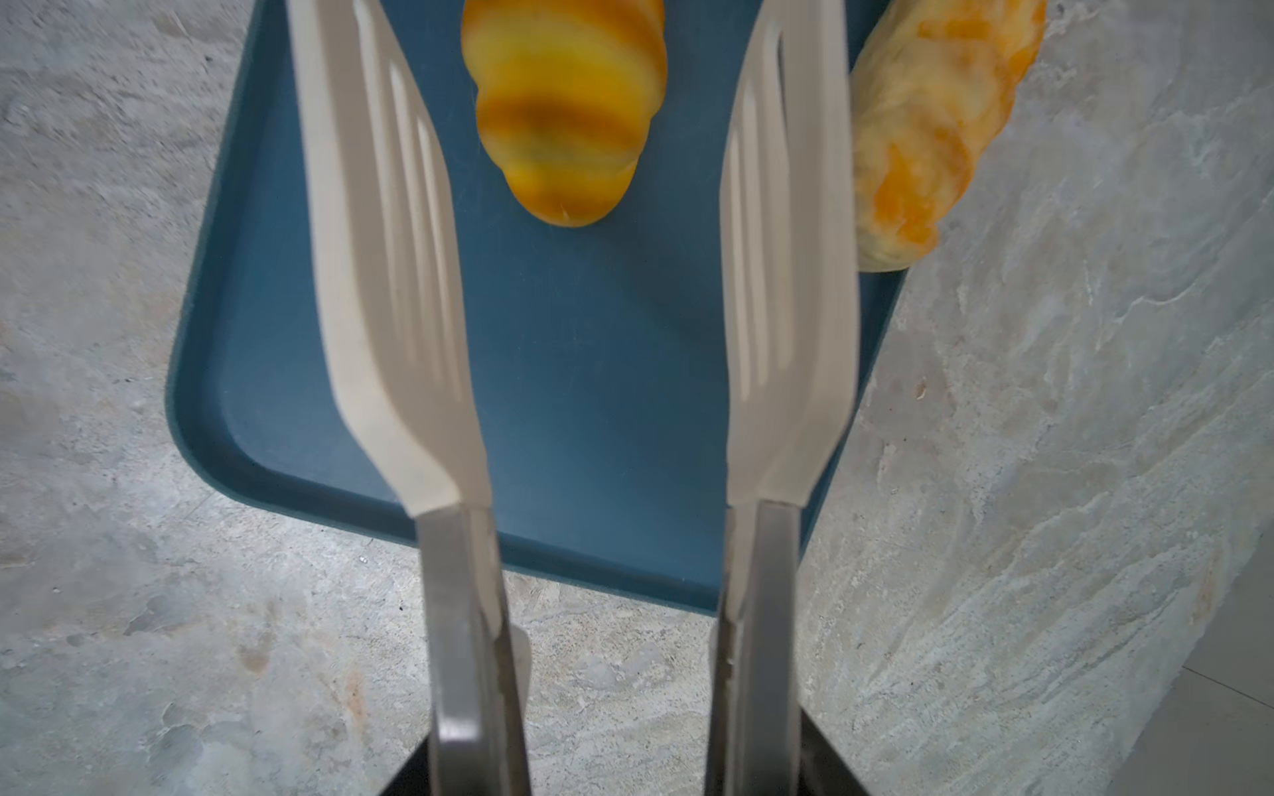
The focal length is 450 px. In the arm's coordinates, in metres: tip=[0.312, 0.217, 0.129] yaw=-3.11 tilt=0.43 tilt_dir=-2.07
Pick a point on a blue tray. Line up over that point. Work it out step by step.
Blue tray: pixel (586, 426)
Spot straight below the gripper: (553, 523)
Offset right in the picture ~ 0.014 m
Offset up in the picture ~ 0.041 m
Picture right, in the arm's axes = (cos(yaw), sin(yaw)) = (cos(-3.11), sin(-3.11)) = (-1.000, -0.032)
Picture up, in the arm's axes = (-sin(yaw), cos(yaw)) = (0.032, -1.000)
Move = offset right * picture right + offset up * picture up = 0.014 * (-1.000, -0.032) + 0.041 * (0.032, -1.000) = (-0.013, -0.041) m
Target = tip + move = (0.312, 0.217) + (-0.013, -0.041) = (0.299, 0.176) m
Distance to move = sqrt((-0.013)**2 + (-0.041)**2) = 0.043 m
Already lined up (within 0.02 m)? 0.043 >= 0.02, so no
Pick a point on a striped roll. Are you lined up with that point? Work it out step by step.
Striped roll: pixel (565, 117)
Spot straight below the gripper: (553, 523)
Offset right in the picture ~ 0.000 m
Offset up in the picture ~ 0.137 m
Picture right, in the arm's axes = (cos(yaw), sin(yaw)) = (cos(-3.11), sin(-3.11)) = (-1.000, -0.032)
Picture up, in the arm's axes = (-sin(yaw), cos(yaw)) = (0.032, -1.000)
Move = offset right * picture right + offset up * picture up = 0.000 * (-1.000, -0.032) + 0.137 * (0.032, -1.000) = (0.004, -0.137) m
Target = tip + move = (0.312, 0.217) + (0.004, -0.137) = (0.316, 0.080) m
Distance to move = sqrt(0.004**2 + (-0.137)**2) = 0.137 m
Lined up (within 0.02 m)? 0.137 >= 0.02, so no
